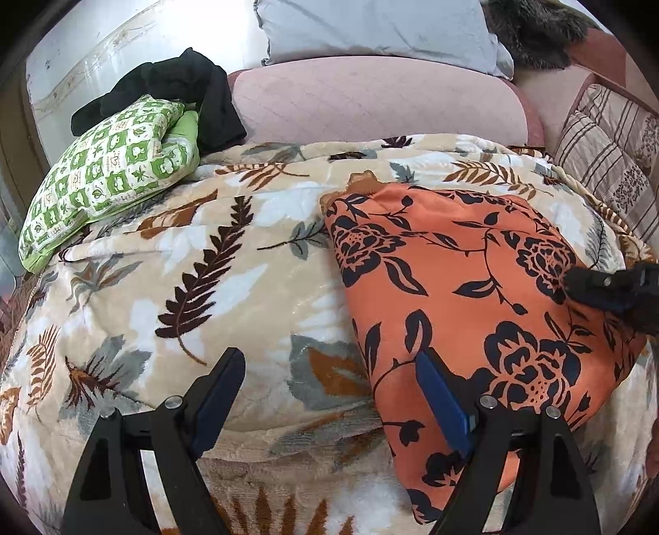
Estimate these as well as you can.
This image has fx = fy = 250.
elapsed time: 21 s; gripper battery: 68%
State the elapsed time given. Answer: 21 s
Can you tell if the leaf-print blanket at <214, 268> is closer to the camera than the pink bolster at <370, 98>? Answer: Yes
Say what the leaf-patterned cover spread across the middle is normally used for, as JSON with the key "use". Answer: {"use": "keeping warm in bed"}
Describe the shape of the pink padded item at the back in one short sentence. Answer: It is long and rounded, like a cylinder.
distance from camera to the orange floral garment at <473, 296>? Report lengths in inches. Number only. Answer: 5.4
Which sits in front relative to the camera, the black garment at <193, 95> or the point at <474, 415>? Answer: point at <474, 415>
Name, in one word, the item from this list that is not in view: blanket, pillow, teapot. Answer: Teapot
